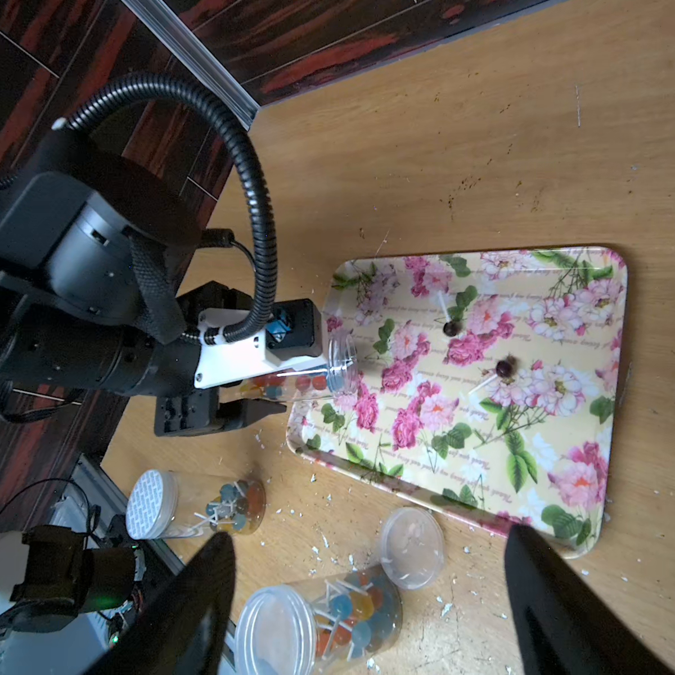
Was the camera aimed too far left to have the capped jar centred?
no
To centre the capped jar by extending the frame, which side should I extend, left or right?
left
